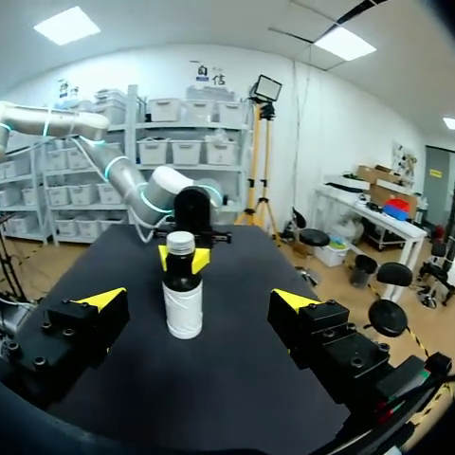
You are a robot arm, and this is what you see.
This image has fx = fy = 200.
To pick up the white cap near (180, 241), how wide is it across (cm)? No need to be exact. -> 4
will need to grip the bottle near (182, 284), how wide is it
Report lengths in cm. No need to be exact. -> 6
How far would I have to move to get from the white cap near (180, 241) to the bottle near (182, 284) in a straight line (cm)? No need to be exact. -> 7
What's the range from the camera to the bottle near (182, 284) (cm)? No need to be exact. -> 29
